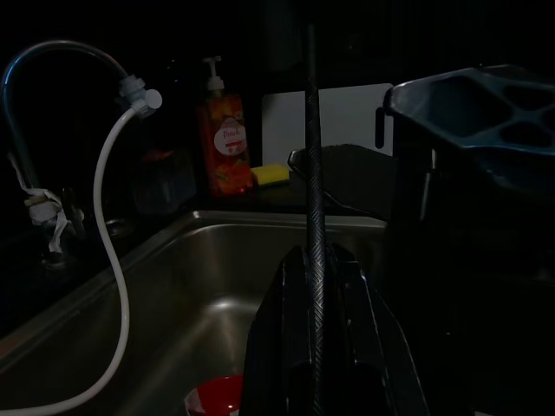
which of the point at (82, 50) and the point at (380, 346) does the camera see from farther away
The point at (82, 50).

which of the point at (495, 146) and the point at (166, 379) does the camera see from farther away
The point at (166, 379).

which of the point at (61, 235) and the point at (270, 226) does the camera see from farther away
The point at (270, 226).

